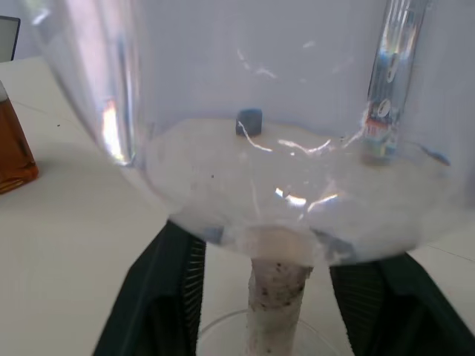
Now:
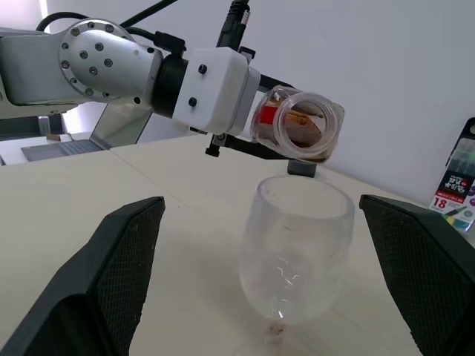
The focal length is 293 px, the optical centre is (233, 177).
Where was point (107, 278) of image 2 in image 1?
on the gripper
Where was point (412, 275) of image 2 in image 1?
on the gripper
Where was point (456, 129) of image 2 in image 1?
out of view
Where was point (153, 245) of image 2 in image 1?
on the gripper
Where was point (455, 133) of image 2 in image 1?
out of view
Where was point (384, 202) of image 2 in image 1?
on the gripper
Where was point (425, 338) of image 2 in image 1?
on the gripper
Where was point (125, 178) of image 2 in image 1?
out of view
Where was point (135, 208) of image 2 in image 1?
on the gripper
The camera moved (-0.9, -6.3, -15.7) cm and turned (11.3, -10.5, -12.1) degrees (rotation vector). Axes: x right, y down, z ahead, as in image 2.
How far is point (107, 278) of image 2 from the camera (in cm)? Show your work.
Same point in image 1: it moves with the camera, so can't triangulate
Estimated depth ~ 6.2 cm
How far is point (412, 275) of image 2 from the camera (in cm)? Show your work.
Same point in image 1: it moves with the camera, so can't triangulate
Estimated depth ~ 7.4 cm
